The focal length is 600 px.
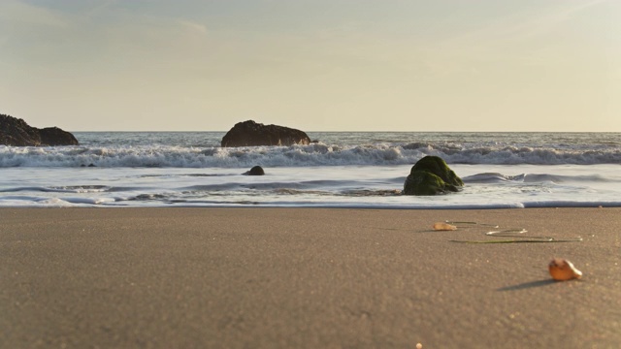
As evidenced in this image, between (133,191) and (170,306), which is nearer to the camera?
(170,306)

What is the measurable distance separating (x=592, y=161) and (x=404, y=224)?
1506 cm

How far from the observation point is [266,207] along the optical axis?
17.5 ft

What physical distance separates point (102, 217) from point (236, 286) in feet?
9.15

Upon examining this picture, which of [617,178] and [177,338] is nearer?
[177,338]

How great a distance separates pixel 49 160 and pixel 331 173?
815cm

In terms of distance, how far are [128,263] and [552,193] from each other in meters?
5.32

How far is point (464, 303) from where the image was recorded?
1.70 meters

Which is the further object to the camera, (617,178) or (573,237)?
(617,178)

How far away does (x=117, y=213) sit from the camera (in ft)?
15.5

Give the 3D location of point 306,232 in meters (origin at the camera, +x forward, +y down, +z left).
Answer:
(3.31, 0.32, 0.02)

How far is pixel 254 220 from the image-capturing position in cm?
402

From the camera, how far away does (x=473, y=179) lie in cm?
871

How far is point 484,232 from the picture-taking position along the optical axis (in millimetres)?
3469

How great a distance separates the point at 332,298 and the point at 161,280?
1.98 feet

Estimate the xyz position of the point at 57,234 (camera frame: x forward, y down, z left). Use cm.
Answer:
(323, 32, 136)

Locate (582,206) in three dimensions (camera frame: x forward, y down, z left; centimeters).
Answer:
(521, 28, -237)

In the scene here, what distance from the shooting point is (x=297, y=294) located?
5.88ft

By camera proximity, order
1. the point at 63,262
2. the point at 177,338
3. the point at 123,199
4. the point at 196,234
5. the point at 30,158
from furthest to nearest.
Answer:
1. the point at 30,158
2. the point at 123,199
3. the point at 196,234
4. the point at 63,262
5. the point at 177,338

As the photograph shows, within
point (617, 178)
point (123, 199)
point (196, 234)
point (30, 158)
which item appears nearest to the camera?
point (196, 234)

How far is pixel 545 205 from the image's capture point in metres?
5.28

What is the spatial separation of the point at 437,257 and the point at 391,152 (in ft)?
48.7

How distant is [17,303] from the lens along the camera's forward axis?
1717mm
